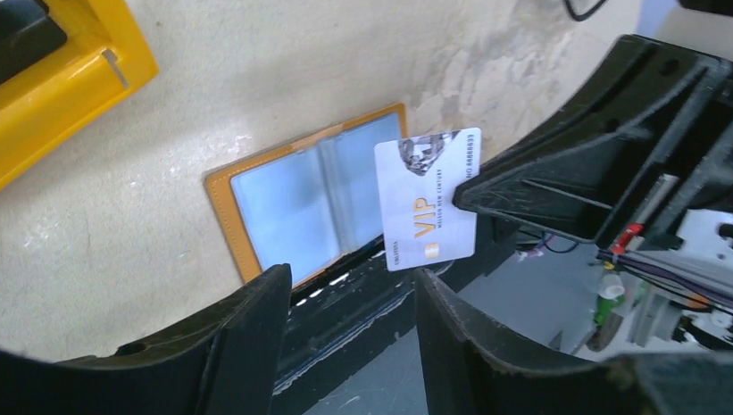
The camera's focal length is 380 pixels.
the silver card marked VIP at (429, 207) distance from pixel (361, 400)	269mm
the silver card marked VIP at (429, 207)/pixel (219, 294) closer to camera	the silver card marked VIP at (429, 207)
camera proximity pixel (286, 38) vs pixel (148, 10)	pixel (148, 10)
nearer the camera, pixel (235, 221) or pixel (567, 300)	pixel (235, 221)
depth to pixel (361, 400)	385mm
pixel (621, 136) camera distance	177mm
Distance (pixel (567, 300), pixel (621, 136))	612mm
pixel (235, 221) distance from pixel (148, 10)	120mm
